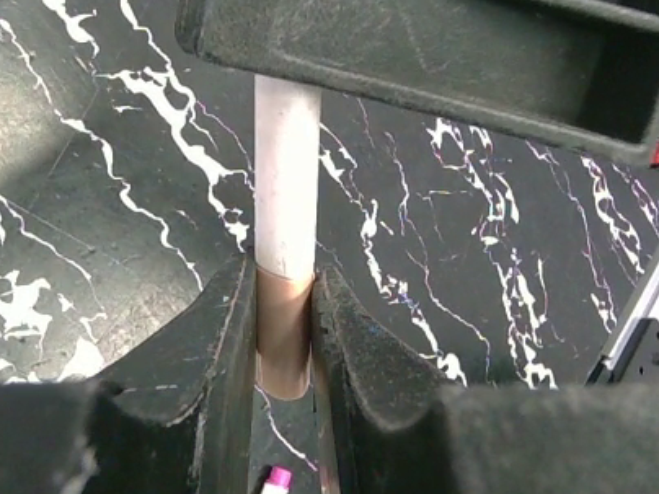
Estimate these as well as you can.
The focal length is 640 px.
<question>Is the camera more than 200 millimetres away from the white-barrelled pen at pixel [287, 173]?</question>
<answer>no</answer>
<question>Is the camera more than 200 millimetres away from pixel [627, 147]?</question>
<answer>no</answer>
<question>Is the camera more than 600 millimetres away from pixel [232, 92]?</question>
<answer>no</answer>
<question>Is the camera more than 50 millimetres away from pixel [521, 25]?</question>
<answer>yes</answer>
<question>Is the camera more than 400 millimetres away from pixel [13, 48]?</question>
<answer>no</answer>
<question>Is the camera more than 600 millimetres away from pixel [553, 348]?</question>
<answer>no</answer>
